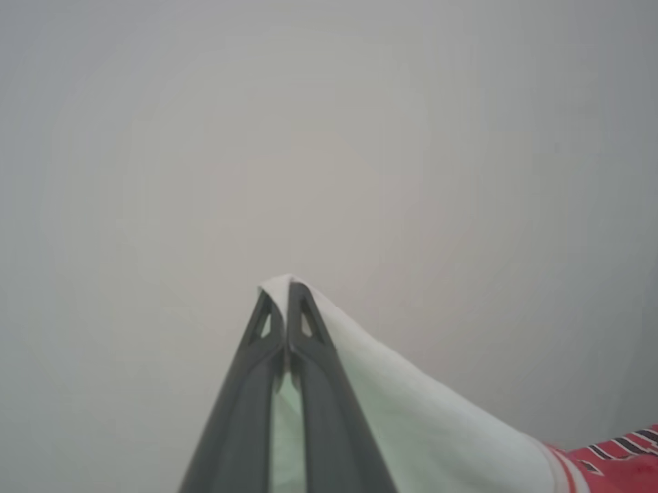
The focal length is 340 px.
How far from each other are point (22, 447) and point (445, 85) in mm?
671

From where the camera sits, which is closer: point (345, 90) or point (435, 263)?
point (345, 90)

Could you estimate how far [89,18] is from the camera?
30.5cm

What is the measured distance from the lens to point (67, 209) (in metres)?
0.33

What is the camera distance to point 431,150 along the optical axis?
0.40m

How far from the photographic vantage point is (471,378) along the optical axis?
0.52m

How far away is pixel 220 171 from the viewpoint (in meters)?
0.36

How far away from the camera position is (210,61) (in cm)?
33.8

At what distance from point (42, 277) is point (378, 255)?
15.57 inches

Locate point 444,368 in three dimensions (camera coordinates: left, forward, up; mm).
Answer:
(-161, 500, -172)

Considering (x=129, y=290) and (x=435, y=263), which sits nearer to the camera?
(x=129, y=290)

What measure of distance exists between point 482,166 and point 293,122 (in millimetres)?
238

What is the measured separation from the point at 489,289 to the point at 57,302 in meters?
0.56

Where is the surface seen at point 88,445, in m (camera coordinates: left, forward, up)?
(0.303, 0.393, -0.254)

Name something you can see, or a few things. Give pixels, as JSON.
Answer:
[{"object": "white sleeve", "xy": [401, 398]}]

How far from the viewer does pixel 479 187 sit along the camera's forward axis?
443 millimetres

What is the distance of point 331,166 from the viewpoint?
386 millimetres
